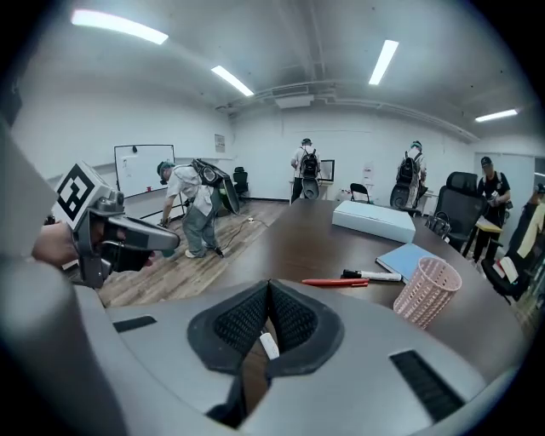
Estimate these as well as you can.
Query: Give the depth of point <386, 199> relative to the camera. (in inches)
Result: 109.2
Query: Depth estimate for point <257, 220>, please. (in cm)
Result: 270.2
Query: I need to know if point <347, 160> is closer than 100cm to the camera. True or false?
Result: False
